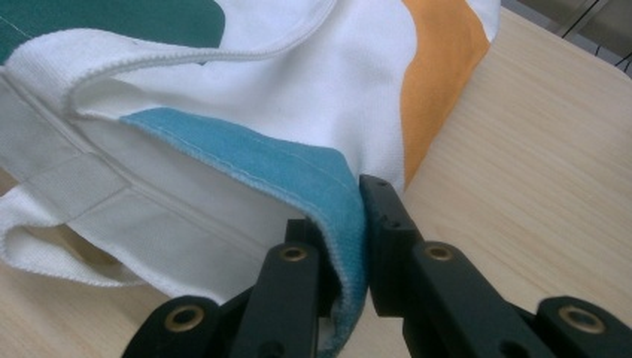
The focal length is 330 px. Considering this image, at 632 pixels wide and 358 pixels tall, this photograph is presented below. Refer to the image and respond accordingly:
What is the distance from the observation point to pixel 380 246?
0.08 meters

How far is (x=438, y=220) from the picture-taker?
0.19 m

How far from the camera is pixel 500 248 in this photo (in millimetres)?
190

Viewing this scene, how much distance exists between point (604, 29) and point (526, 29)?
1.20 metres

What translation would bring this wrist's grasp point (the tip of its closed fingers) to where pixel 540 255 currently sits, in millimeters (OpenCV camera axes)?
(127, 40, 82)

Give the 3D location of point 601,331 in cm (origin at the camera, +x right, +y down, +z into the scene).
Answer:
(4.6, 2.5, 5.2)

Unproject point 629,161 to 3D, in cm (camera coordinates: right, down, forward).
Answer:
(26.4, -1.4, 27.1)

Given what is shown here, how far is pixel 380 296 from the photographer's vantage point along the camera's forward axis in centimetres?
7.7

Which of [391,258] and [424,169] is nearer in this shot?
[391,258]

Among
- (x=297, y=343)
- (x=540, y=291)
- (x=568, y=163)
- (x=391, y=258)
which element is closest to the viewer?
(x=297, y=343)

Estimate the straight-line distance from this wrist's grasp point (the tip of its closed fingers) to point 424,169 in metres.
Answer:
0.11

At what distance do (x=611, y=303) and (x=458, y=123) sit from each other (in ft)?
0.47

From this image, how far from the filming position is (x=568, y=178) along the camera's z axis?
0.24m

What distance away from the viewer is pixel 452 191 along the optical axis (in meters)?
0.20

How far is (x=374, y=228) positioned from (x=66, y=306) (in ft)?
0.40

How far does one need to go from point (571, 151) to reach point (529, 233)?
0.11 meters

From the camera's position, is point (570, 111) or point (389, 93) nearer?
point (389, 93)

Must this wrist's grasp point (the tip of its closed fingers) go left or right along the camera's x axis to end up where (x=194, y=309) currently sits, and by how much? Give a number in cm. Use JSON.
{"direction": "left", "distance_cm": 3.1}

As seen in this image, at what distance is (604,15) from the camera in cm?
114.1

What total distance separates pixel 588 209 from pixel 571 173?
0.03m

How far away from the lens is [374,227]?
8.0 centimetres

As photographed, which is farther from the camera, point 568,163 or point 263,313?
point 568,163

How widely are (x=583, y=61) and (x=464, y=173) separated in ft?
0.88

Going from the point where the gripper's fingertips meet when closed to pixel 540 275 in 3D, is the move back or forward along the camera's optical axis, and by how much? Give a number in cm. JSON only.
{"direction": "forward", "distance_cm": 7.4}

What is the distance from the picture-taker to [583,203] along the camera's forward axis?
9.01 inches

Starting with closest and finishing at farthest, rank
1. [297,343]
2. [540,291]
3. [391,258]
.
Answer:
[297,343] → [391,258] → [540,291]

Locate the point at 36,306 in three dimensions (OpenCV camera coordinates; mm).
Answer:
(-104, 48, 120)
